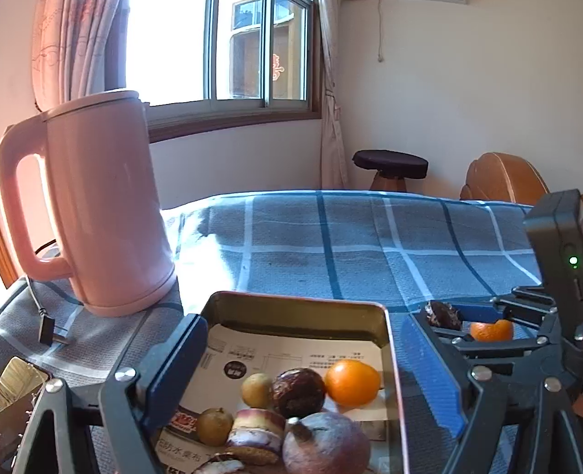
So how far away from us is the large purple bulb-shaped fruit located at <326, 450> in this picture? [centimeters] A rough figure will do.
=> 11
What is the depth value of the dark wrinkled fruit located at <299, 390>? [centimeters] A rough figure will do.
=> 16
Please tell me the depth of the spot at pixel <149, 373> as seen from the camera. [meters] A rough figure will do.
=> 0.07
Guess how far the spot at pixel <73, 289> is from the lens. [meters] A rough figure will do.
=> 0.24
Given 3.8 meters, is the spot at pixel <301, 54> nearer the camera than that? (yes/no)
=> yes
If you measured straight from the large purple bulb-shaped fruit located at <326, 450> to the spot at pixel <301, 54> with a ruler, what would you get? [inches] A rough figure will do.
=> 96
